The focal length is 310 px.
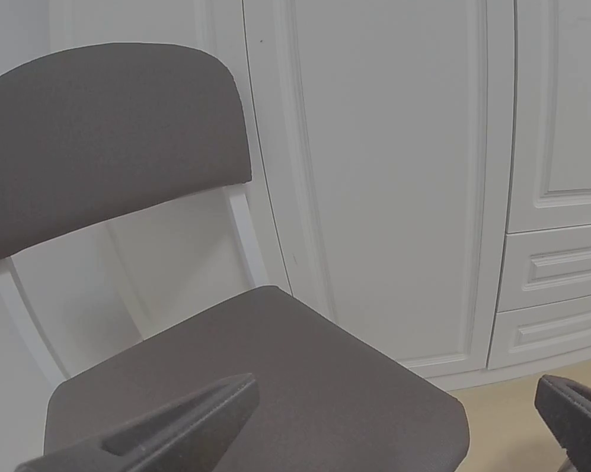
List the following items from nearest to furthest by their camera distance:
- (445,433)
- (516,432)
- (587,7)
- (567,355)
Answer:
1. (445,433)
2. (587,7)
3. (516,432)
4. (567,355)

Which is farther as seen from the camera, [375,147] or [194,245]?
[194,245]

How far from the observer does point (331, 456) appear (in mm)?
217

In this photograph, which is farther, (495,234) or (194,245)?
(194,245)

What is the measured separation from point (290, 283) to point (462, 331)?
14.48 inches

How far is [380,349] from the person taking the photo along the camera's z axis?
61.1 centimetres

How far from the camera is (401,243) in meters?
0.499

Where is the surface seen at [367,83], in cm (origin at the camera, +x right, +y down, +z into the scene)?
(9.3, -21.9, 40.5)

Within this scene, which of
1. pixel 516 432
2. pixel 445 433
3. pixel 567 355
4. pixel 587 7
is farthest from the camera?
pixel 567 355

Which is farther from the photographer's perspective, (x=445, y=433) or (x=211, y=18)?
(x=211, y=18)

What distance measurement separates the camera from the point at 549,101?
1.129 ft

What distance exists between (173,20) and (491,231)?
624 millimetres

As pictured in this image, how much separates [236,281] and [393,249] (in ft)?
0.972

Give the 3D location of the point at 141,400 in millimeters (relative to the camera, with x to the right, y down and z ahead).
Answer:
(-178, 174, 316)

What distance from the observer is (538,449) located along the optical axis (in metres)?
0.434

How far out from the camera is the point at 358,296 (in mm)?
562

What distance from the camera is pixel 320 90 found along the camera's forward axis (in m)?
0.423

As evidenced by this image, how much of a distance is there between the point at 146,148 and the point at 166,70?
0.103m

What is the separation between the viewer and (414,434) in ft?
0.699

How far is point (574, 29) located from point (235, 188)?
0.589 m

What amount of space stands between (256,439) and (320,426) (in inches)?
2.27

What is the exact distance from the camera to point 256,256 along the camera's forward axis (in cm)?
49.9

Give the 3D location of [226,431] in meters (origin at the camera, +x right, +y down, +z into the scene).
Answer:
(-0.023, 0.056, 0.083)
